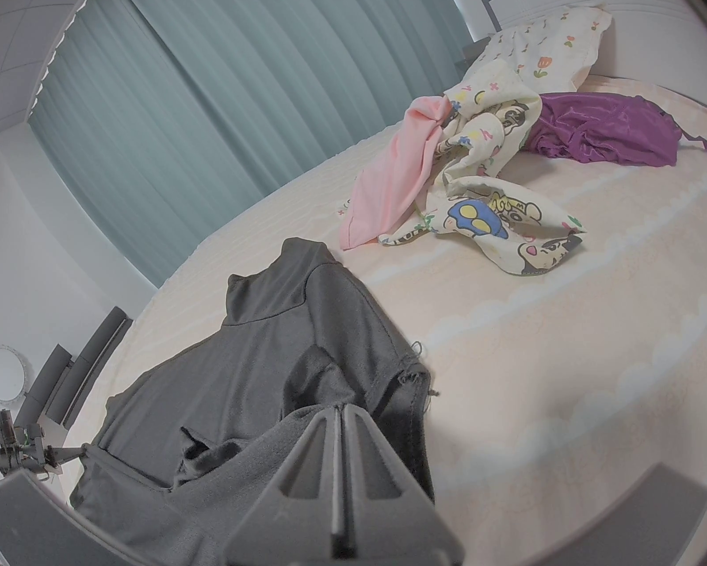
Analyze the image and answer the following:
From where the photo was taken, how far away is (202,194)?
147.2 cm

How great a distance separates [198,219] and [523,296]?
2083 mm

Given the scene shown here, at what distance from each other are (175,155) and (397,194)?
1.894m

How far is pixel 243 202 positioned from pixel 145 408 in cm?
160.2

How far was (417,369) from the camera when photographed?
116 mm

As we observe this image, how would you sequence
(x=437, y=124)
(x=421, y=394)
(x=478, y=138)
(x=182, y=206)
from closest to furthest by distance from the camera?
(x=421, y=394) → (x=478, y=138) → (x=437, y=124) → (x=182, y=206)

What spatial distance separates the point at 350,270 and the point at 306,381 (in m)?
0.128

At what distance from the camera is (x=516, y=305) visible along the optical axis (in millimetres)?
125

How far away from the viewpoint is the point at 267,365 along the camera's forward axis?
7.06 inches

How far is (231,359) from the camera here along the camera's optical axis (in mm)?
209

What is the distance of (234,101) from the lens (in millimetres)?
1079

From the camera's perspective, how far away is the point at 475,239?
151 millimetres

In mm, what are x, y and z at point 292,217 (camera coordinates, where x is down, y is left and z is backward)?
(-150, 139, -503)

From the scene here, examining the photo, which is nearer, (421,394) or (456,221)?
(421,394)

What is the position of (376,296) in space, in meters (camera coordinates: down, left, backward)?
(0.011, -0.019, -0.187)

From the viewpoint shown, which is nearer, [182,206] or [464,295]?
[464,295]

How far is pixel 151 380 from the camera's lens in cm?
26.3

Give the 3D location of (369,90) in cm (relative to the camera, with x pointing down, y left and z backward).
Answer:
(-111.4, -11.1, -110.7)

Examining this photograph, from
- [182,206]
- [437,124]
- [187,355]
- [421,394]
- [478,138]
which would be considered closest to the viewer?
[421,394]

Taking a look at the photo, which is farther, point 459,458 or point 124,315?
point 124,315

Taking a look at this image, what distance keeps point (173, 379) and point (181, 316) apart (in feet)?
0.768

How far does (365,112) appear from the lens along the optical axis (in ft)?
3.900

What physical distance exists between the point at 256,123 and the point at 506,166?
4.886 feet
